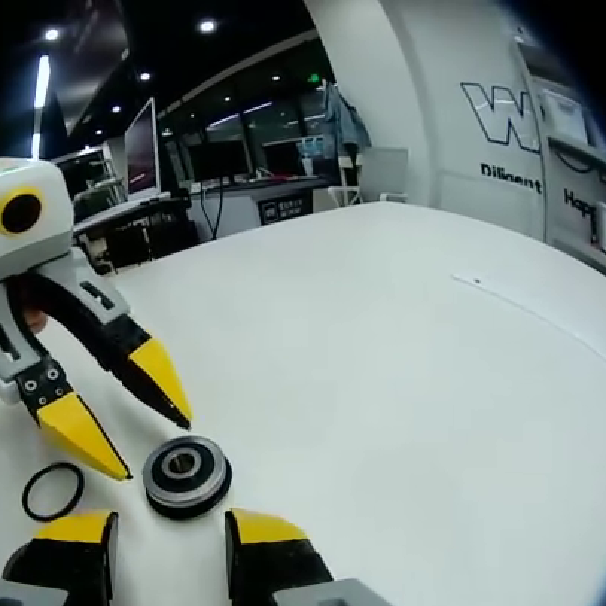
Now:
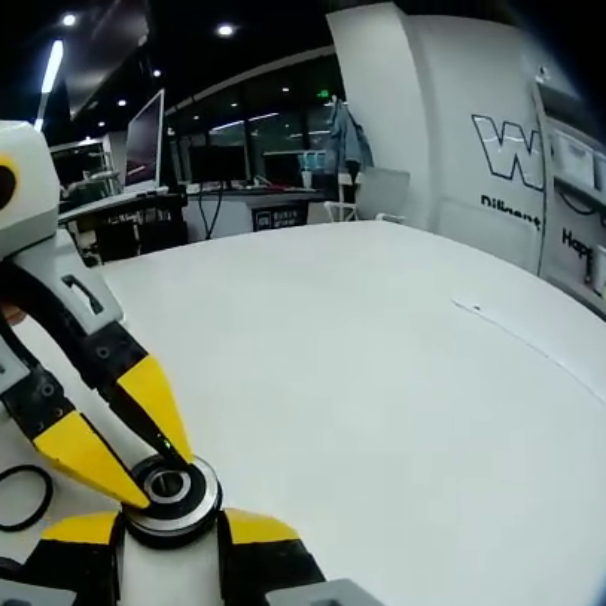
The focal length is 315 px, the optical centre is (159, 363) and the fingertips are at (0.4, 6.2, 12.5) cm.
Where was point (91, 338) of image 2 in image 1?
[106, 327]
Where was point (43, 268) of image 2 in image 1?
[64, 277]
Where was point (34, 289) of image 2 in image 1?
[56, 293]
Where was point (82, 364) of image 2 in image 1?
[98, 350]
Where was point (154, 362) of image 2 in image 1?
[157, 344]
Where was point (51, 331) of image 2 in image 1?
[72, 328]
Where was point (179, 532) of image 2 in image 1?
[191, 503]
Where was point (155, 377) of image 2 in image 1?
[159, 355]
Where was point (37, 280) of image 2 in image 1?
[59, 285]
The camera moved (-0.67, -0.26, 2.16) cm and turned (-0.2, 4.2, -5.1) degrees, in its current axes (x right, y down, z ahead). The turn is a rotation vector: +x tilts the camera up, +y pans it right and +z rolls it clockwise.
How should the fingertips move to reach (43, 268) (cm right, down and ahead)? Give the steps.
Match in image 1: (64, 277)
Lens distortion: too large to triangulate
Depth ≈ 13.9 cm
Right of the camera ≈ -5.5 cm
Down from the camera ≈ -4.5 cm
Offset = (right, down, depth) - fingertips = (-5.5, -4.5, 13.9) - (0.4, 6.2, 12.5) = (-5.9, -10.7, 1.4) cm
Between the fingers? no
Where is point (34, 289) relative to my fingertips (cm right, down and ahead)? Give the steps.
Match in image 1: (56, 293)
Lens distortion: small
Without the rotation = (56, 293) rotated by (0.2, -4.2, 5.1) degrees = (37, 280)
Disparity in y = 280 - 289 = -9 px, too small to triangulate
Depth ≈ 14.1 cm
Right of the camera ≈ -6.0 cm
Down from the camera ≈ -3.6 cm
Offset = (right, down, depth) - fingertips = (-6.0, -3.6, 14.1) - (0.4, 6.2, 12.5) = (-6.4, -9.8, 1.6) cm
Between the fingers? no
